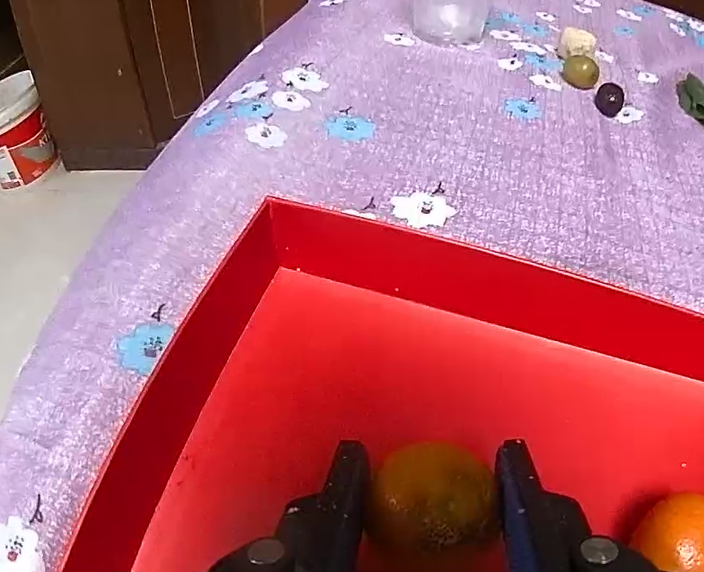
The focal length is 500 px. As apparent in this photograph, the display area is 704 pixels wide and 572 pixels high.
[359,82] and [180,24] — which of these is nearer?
[359,82]

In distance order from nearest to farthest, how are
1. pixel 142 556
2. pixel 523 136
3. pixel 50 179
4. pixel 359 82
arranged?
pixel 142 556, pixel 523 136, pixel 359 82, pixel 50 179

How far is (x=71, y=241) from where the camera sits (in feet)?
4.23

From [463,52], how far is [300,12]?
14.5cm

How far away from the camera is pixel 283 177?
0.23 m

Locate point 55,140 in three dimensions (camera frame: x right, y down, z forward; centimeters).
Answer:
(-101.5, -49.6, 143.1)

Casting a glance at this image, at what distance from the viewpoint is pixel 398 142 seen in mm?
249

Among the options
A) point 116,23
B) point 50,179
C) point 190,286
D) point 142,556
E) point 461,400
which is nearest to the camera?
point 142,556

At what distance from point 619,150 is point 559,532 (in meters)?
0.24

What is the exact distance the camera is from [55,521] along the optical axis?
0.392ft

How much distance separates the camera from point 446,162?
0.783 ft

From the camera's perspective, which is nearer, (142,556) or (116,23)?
(142,556)

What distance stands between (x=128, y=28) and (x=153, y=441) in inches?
52.33

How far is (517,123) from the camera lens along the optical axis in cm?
26.3

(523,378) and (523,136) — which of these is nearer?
(523,378)

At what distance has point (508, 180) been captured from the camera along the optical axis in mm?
230

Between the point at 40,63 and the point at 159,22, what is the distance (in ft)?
1.38

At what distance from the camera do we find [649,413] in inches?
5.89

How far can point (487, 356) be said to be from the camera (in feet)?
0.55

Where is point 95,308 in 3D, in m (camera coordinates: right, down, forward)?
(-0.099, 0.007, 0.176)

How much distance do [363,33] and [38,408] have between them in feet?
1.02

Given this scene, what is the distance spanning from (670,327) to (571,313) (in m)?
0.04

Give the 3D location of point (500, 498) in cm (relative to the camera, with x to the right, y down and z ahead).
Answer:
(3.2, 4.7, 10.0)
